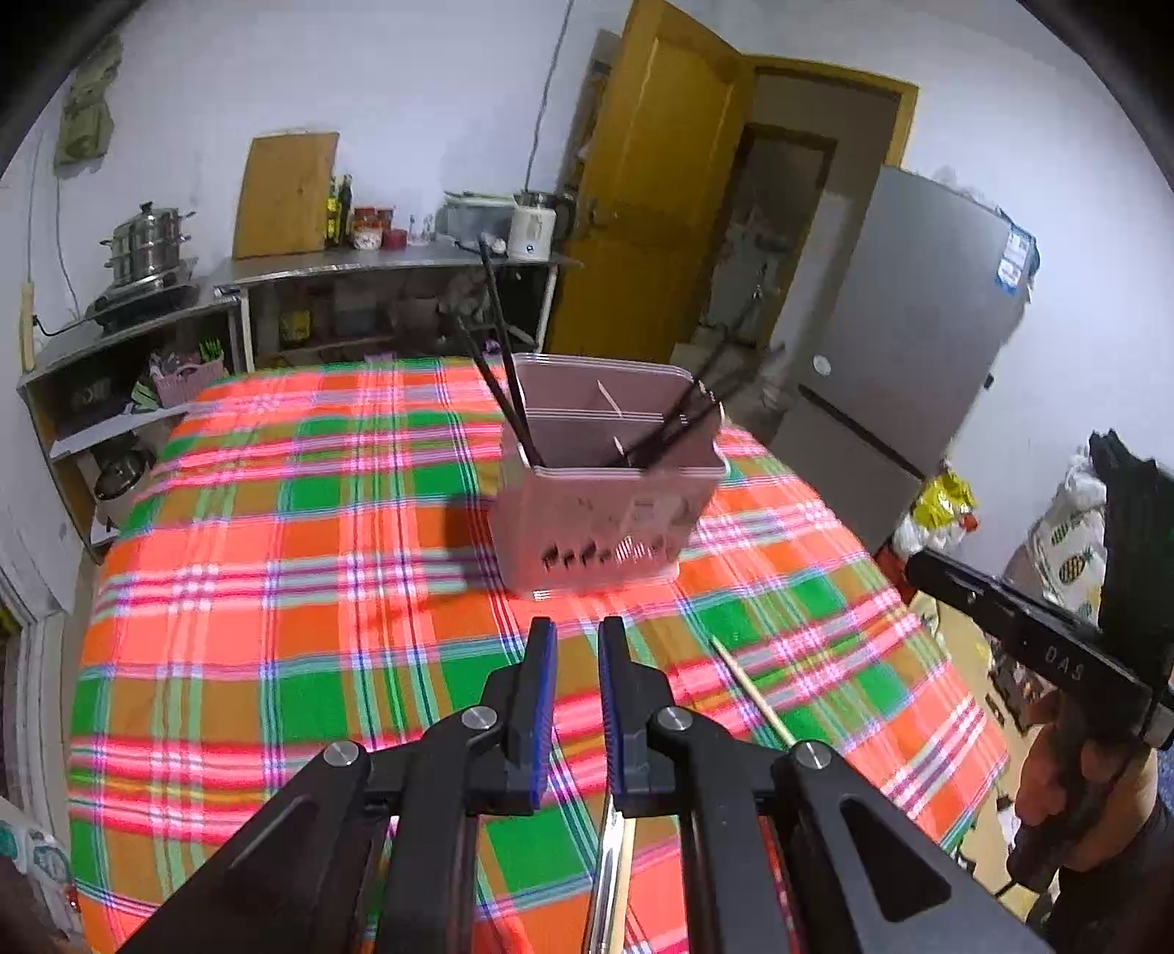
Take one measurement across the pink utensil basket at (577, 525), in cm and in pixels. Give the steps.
Real size ≈ 17.3 cm
Edges: (600, 589), (619, 361)
Apparent size = √((619 - 600)² + (589 - 361)²) = 229 px
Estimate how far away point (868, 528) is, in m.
1.148
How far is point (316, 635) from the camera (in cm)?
24.6
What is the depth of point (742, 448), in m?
0.556
